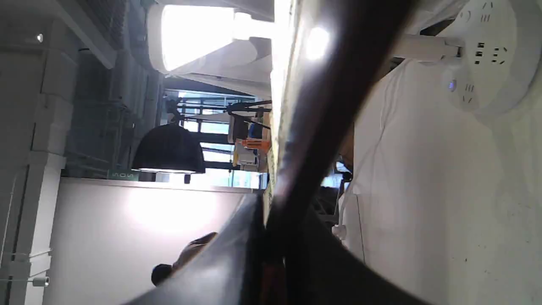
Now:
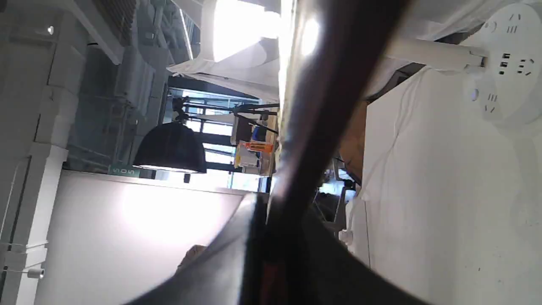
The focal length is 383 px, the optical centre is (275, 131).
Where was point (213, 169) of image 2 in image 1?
[212, 168]
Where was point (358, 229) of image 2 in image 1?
[351, 223]
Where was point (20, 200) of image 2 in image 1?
[20, 209]
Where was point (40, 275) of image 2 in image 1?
[46, 283]
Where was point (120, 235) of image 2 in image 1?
[123, 239]
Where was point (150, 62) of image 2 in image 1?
[144, 64]
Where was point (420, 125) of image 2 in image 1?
[405, 117]
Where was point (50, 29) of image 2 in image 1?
[39, 36]
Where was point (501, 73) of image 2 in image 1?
[477, 62]
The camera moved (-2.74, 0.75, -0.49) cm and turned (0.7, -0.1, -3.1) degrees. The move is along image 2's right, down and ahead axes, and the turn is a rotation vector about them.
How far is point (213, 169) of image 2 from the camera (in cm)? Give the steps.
Same point in image 1: (212, 168)
Lens distortion: small
Corrected for the turn = (212, 168) rotated by (-0.7, 0.1, 3.1) degrees = (211, 169)
Disparity in x = 211 − 213 = -2 px, too small to triangulate
Estimated depth ≈ 480.8 cm
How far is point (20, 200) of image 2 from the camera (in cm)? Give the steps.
Same point in image 1: (20, 209)
Lens distortion: small
Corrected for the turn = (20, 209) rotated by (-0.7, 0.1, 3.1) degrees = (16, 200)
Disparity in x = 16 − 20 = -4 px, too small to triangulate
Estimated depth ≈ 360.8 cm
